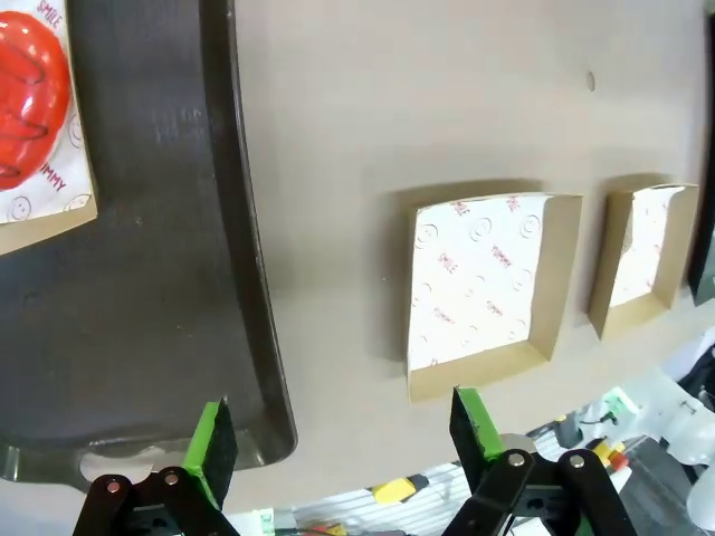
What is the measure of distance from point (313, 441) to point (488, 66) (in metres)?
0.30

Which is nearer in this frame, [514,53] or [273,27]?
[273,27]

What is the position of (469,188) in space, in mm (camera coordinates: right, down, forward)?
(74, -56, 254)

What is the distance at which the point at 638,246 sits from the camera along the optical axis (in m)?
0.33

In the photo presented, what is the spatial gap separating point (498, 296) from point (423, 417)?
122 millimetres

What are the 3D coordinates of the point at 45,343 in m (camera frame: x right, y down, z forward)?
(-0.206, 0.046, 0.208)

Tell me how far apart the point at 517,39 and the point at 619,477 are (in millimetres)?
1115

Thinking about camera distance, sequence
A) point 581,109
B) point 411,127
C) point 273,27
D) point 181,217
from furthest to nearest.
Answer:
point 581,109
point 411,127
point 181,217
point 273,27

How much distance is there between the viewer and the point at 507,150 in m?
0.25

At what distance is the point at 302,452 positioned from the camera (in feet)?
1.01

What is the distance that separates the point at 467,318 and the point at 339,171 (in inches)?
5.92

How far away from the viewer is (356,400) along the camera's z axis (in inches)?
11.84

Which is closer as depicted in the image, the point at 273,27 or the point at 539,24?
the point at 273,27

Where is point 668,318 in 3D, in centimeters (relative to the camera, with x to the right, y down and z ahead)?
(40.0, 5.8, 40.7)

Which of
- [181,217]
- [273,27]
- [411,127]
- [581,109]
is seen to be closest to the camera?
[273,27]

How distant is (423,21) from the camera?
0.20m

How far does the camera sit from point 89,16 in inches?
5.76

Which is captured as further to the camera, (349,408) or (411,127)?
(349,408)

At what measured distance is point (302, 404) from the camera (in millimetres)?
288

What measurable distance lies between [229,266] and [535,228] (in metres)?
0.22

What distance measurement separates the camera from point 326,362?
27.8cm

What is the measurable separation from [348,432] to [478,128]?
9.80 inches

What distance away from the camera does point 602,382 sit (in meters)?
0.41
